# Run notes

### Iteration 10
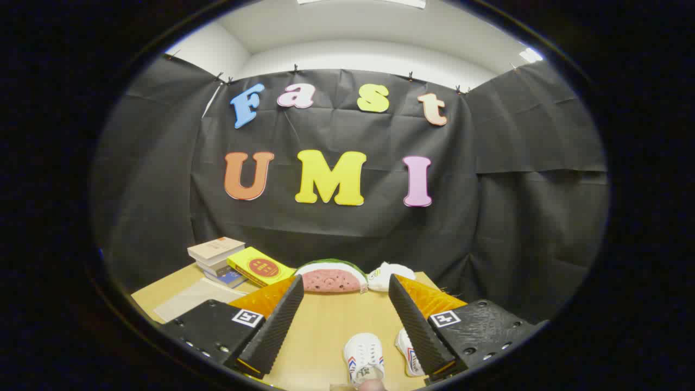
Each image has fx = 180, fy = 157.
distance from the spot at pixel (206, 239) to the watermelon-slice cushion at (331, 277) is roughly 937 mm
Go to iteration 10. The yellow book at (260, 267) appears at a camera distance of 595 mm.
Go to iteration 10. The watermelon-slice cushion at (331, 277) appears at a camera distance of 589 mm.

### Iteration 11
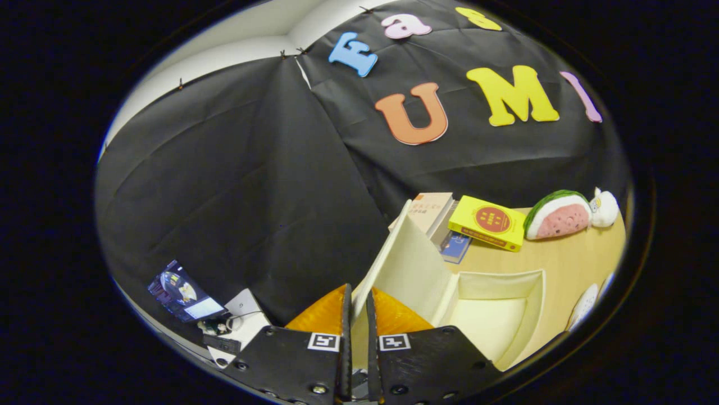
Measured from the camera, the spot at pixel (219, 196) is 639 mm away.
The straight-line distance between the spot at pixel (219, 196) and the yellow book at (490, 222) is 1117 mm.
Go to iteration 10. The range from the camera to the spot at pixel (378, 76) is 912 mm.
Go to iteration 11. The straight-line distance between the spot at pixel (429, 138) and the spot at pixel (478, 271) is 697 mm.
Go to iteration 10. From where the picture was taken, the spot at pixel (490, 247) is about 736 mm away.
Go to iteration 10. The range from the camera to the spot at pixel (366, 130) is 928 mm.
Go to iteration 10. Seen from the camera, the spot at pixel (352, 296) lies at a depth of 573 mm.
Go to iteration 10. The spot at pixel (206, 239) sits 834 mm from the camera.
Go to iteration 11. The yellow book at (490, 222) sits 508 mm from the camera.
